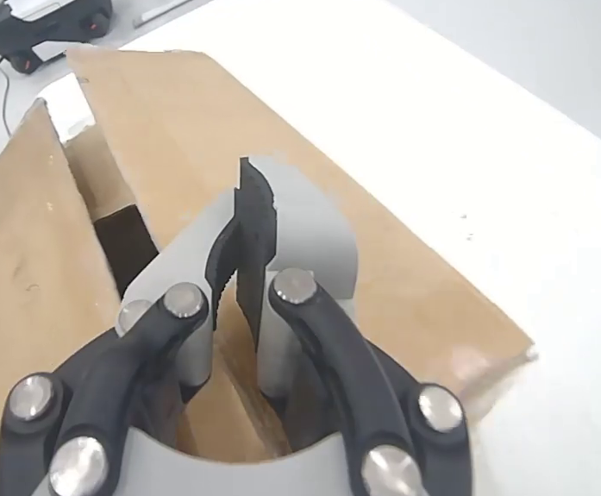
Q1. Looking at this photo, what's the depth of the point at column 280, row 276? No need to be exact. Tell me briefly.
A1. 9 cm, roughly.

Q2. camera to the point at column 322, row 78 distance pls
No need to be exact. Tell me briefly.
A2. 51 cm.

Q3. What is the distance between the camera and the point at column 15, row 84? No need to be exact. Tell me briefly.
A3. Maybe 187 cm.

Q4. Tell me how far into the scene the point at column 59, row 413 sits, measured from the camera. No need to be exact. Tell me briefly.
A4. It's 7 cm away.

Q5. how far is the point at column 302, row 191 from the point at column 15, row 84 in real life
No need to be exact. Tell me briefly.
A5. Just about 245 cm.

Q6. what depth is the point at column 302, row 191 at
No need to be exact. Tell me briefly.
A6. 10 cm or so.

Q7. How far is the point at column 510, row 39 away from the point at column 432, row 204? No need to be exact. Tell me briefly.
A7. About 130 cm.

